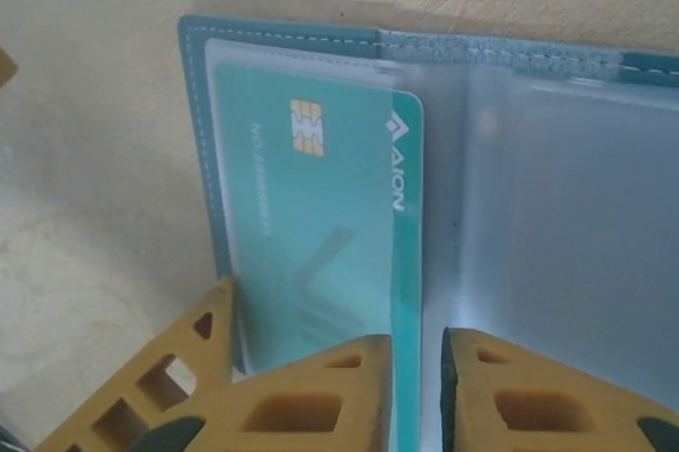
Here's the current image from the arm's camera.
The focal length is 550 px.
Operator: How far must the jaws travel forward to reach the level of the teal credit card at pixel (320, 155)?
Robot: 0.032 m
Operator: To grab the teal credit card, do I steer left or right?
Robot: left
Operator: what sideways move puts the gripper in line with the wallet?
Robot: right by 0.033 m
